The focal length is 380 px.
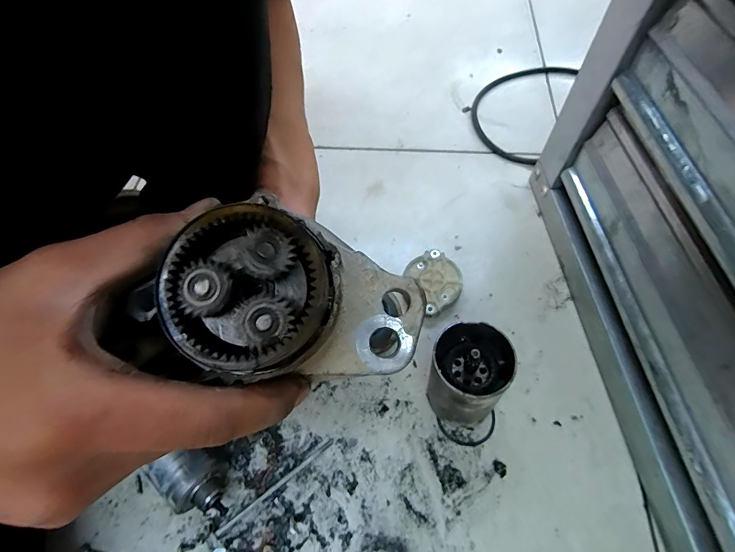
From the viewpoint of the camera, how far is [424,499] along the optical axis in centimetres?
34.1

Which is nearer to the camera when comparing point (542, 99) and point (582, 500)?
point (582, 500)

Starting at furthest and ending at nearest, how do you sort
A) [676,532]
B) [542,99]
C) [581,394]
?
[542,99] → [581,394] → [676,532]

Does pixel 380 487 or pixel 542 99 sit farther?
pixel 542 99

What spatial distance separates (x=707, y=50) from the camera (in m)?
0.27

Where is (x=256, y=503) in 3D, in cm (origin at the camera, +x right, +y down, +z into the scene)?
(-10.0, 20.5, 34.4)

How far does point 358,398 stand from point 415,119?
0.44m

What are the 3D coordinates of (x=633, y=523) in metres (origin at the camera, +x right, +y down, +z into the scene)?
(0.229, 0.212, 0.328)

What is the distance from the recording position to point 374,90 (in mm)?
656

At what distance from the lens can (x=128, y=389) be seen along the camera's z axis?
113 millimetres

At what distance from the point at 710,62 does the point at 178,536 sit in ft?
1.82

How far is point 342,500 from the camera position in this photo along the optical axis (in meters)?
0.34

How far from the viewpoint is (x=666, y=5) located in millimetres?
295

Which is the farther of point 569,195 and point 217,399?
point 569,195

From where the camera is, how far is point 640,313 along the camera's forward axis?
34.3 cm

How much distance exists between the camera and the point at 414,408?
0.38 metres

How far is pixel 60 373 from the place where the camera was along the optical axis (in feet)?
0.36

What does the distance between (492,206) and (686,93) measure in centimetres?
24.0

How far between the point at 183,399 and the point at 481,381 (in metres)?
0.25

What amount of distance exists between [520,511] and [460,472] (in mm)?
57

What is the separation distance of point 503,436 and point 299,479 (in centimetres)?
19.7

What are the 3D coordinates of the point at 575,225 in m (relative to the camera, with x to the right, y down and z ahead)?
(0.234, -0.057, 0.430)

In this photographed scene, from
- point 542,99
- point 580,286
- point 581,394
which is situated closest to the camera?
point 581,394
